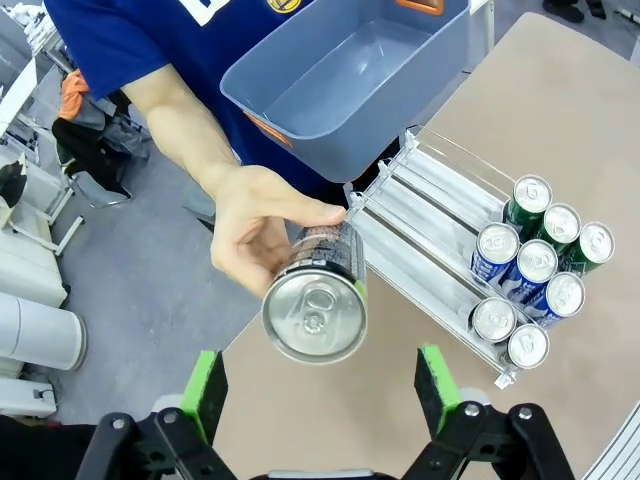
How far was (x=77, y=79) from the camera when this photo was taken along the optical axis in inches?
58.62

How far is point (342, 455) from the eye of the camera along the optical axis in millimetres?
491

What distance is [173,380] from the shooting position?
1614 millimetres

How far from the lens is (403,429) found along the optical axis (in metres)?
0.479

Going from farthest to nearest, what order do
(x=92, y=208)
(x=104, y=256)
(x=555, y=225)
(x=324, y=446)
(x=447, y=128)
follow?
(x=92, y=208) > (x=104, y=256) > (x=447, y=128) > (x=324, y=446) > (x=555, y=225)

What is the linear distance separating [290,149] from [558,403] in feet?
1.688

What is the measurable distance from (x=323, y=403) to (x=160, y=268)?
63.79 inches

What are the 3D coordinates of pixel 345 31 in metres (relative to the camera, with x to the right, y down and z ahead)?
(0.034, -0.304, 0.457)

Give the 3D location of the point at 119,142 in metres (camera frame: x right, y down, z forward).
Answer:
(-1.296, -0.641, 1.990)

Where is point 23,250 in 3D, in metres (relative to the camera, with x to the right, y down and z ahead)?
(-2.001, 0.053, 1.816)

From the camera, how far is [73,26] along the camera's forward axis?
303mm

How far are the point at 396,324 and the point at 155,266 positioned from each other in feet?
5.633

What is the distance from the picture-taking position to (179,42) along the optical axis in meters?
0.383

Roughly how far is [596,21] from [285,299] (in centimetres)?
272.2

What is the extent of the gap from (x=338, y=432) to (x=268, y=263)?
37.2cm

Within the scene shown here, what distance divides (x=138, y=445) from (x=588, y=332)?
1.909 ft

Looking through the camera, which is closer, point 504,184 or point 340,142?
point 340,142

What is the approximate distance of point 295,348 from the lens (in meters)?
0.173

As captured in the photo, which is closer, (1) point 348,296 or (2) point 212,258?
(1) point 348,296

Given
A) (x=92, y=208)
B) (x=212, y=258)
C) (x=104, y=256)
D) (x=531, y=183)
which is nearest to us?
(x=212, y=258)

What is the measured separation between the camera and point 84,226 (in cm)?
224.8

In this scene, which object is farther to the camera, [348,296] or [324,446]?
[324,446]

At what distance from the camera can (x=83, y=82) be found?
1507 millimetres
